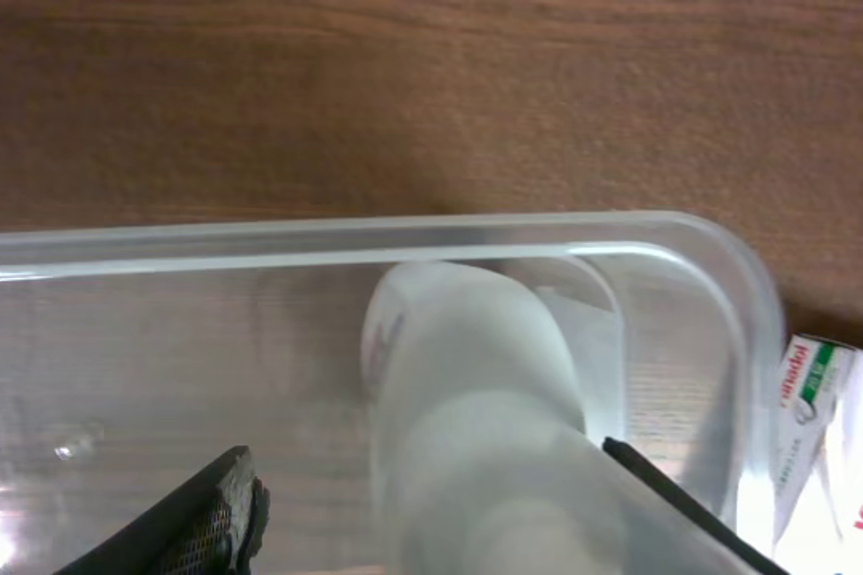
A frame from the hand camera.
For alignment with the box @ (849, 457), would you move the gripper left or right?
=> Right.
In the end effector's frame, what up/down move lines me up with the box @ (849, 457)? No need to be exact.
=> Down by 4 centimetres.
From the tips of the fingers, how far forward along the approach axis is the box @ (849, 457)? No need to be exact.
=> 5 centimetres.
